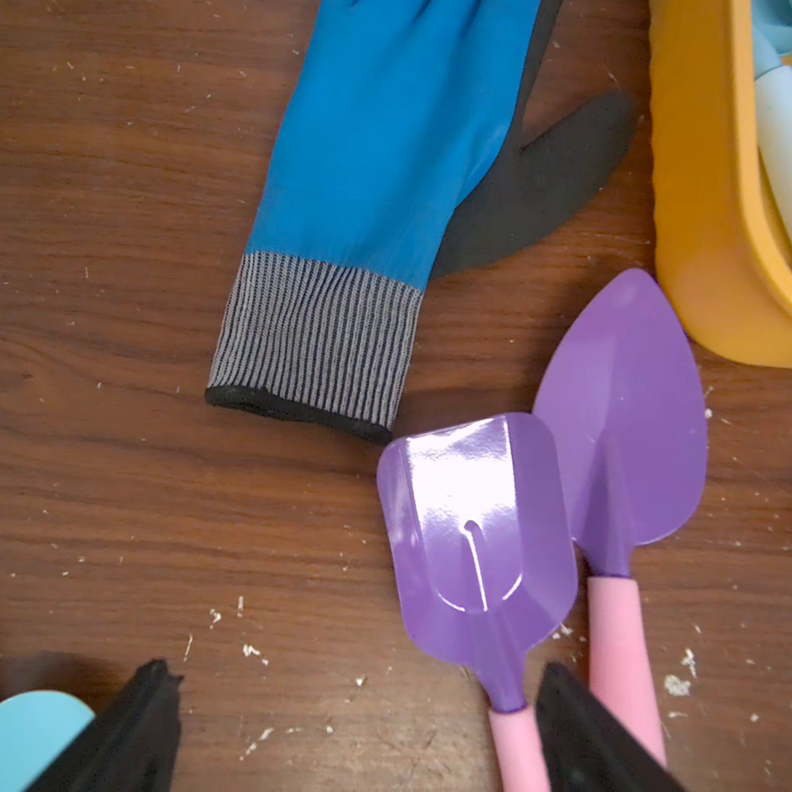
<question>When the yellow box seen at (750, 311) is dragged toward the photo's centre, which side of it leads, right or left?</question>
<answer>left</answer>
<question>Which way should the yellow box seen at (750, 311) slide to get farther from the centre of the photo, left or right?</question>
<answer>right</answer>
